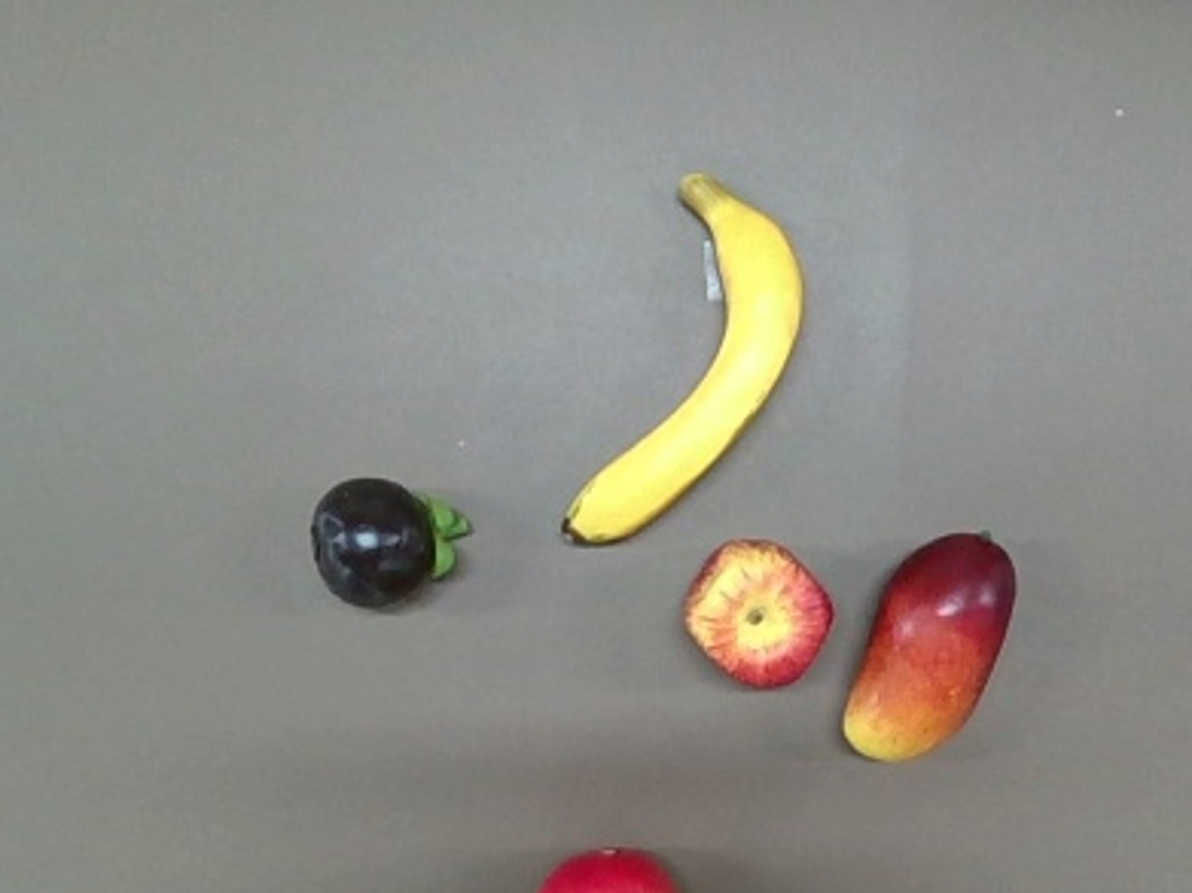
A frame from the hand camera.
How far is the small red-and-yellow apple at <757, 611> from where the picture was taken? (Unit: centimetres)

I'd estimate 55.3 cm.

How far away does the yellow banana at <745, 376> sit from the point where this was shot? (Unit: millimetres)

570 mm or so.

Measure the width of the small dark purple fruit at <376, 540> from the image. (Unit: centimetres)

The small dark purple fruit at <376, 540>: about 6.7 cm.

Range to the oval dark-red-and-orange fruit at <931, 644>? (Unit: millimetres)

The camera is 565 mm from the oval dark-red-and-orange fruit at <931, 644>.

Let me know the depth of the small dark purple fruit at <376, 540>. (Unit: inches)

Around 21.9 in.

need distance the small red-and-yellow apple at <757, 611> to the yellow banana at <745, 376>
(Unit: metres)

About 0.114 m.

